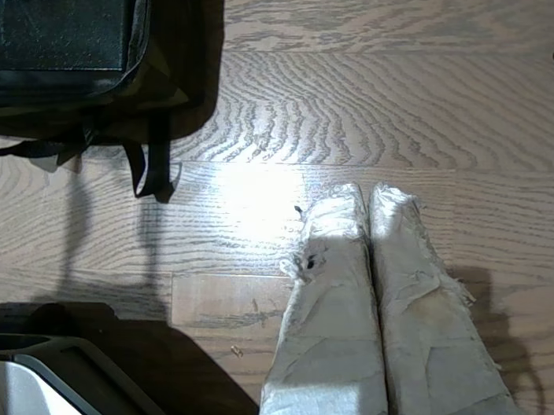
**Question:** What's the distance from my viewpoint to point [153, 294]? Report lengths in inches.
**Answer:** 24.3

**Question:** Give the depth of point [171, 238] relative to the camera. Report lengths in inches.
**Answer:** 24.3

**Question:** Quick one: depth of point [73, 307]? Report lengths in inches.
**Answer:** 24.7

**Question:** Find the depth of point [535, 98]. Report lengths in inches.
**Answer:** 22.4

